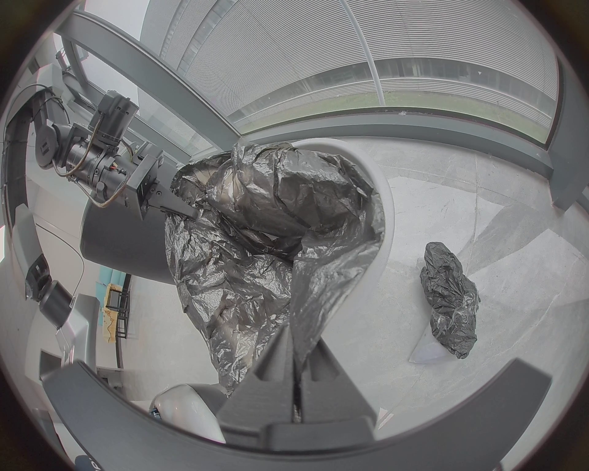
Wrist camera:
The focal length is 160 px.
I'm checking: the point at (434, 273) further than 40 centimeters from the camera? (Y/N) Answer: N
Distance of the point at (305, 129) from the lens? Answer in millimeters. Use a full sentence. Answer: The point at (305, 129) has a depth from the camera of 522 millimeters.
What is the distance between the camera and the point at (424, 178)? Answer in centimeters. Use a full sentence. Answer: The point at (424, 178) lies at roughly 28.2 centimeters from the camera.
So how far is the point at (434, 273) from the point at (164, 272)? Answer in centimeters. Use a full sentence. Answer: The Euclidean distance from the point at (434, 273) to the point at (164, 272) measures 58.0 centimeters.
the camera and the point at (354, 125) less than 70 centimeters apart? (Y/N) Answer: Y
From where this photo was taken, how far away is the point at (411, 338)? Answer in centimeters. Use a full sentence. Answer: Measured from the camera, the point at (411, 338) is 21.3 centimeters away.
